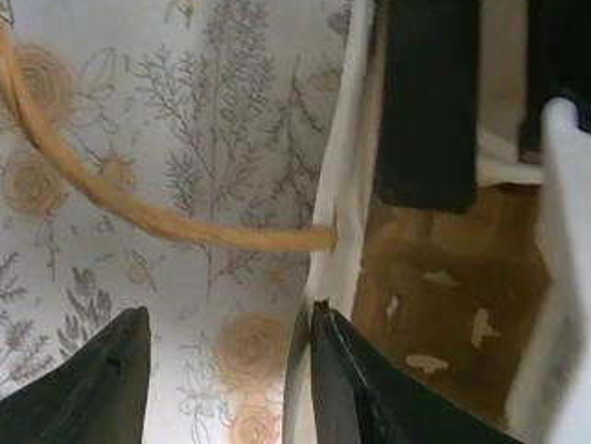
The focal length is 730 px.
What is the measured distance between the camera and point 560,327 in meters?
0.119

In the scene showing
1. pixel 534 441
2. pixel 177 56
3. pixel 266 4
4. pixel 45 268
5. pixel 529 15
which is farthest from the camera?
pixel 266 4

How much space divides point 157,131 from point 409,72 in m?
0.201

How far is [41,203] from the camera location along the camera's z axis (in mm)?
316

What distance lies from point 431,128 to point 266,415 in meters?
0.259

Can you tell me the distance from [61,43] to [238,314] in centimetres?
15.9

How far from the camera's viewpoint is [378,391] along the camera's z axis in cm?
9.9

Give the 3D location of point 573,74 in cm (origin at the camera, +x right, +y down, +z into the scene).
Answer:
(5.3, -2.8, 14.3)

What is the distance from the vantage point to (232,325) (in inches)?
14.68

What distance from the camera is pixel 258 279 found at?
38.0 cm

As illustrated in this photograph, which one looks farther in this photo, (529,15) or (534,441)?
(529,15)

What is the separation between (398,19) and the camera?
0.170 meters

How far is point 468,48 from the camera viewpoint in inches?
6.64

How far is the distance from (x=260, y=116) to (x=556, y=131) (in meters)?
0.250

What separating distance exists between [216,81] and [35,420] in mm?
292

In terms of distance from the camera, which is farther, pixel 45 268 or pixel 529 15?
pixel 45 268

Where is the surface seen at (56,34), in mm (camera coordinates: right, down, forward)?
(-107, -84, 317)

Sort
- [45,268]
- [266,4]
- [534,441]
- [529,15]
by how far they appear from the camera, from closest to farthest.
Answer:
[534,441], [529,15], [45,268], [266,4]

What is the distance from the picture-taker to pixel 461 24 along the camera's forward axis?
17.0cm

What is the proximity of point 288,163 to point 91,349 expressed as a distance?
0.278m

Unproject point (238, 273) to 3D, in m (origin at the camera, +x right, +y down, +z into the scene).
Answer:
(-0.030, 0.027, 0.373)

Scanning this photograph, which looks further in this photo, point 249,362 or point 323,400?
point 249,362

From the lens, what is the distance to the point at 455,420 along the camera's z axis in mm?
90
